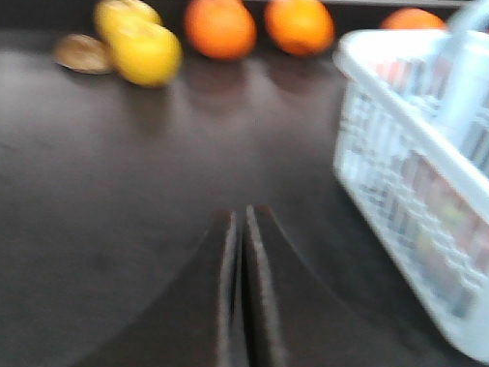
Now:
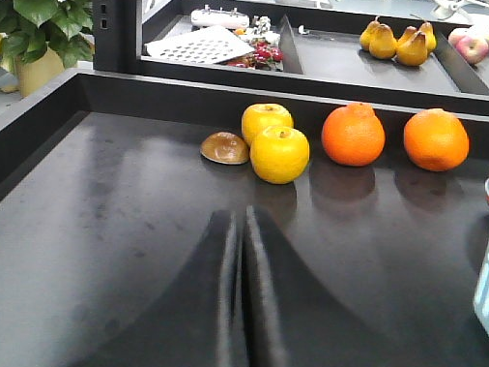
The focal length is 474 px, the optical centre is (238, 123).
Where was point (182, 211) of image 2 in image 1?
[45, 128]
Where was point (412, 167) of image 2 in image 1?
[280, 53]
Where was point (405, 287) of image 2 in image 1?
[280, 167]
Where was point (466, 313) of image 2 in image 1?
[333, 182]
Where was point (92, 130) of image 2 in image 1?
out of view
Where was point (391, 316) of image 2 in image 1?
[269, 195]
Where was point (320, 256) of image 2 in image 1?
[198, 151]
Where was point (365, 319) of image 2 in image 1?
[246, 202]
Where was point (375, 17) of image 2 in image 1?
out of view
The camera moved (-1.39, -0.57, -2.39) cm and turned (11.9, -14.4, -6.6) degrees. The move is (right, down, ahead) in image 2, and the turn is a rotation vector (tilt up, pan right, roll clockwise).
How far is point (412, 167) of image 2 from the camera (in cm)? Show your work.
In image 1: (280, 53)
Lens distortion: small
Without the rotation = (280, 53) rotated by (-11.9, 14.4, 6.6) degrees = (407, 164)
Disparity in x = 407 - 412 = -5 px, too small to triangulate
Depth by eye ~ 77.1 cm
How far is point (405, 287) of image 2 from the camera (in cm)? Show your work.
In image 1: (280, 167)
Lens distortion: small
Without the rotation = (280, 167) rotated by (-11.9, 14.4, 6.6) degrees = (398, 288)
Disparity in x = 398 - 405 = -7 px, too small to triangulate
Depth by eye ~ 51.2 cm
